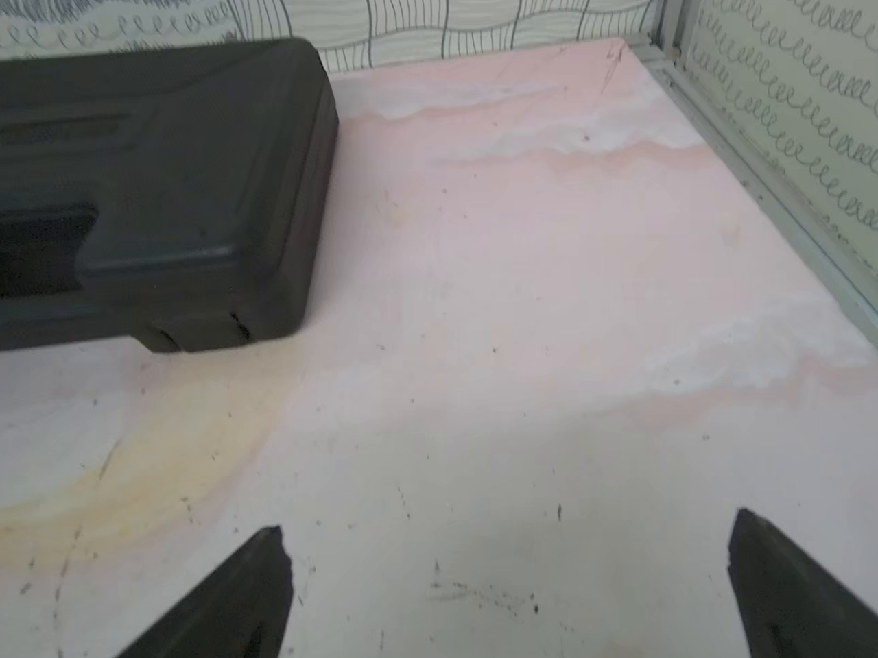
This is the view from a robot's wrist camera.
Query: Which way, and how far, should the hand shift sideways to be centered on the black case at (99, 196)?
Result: Left 0.179 meters.
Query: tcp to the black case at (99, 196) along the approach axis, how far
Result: 0.133 meters.
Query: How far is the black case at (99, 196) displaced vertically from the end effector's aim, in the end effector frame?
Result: Up 0.032 meters.
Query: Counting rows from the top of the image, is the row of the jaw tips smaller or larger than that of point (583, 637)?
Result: Smaller.
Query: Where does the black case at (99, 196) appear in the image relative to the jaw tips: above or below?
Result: Above.
